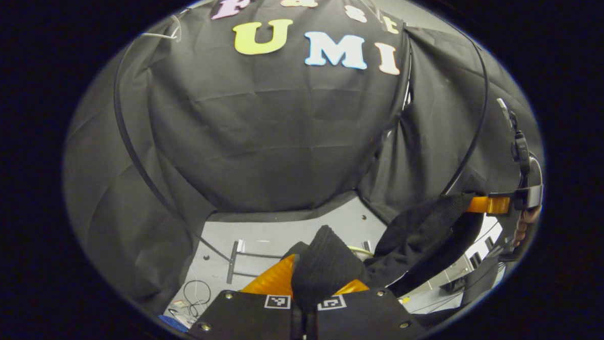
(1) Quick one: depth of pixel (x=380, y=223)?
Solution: In camera coordinates, pixel (x=380, y=223) has a depth of 989 millimeters.
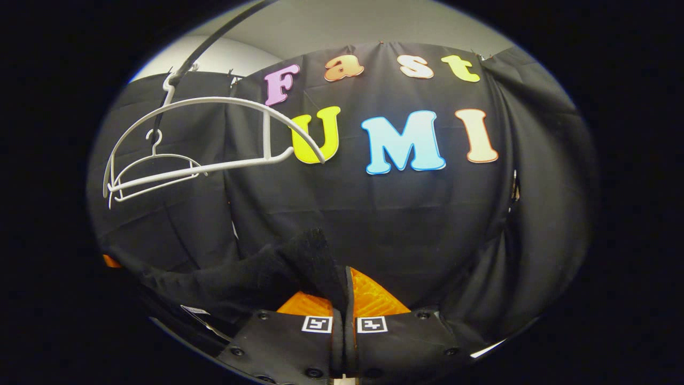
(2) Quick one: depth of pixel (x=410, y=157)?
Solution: In camera coordinates, pixel (x=410, y=157) has a depth of 637 millimeters.
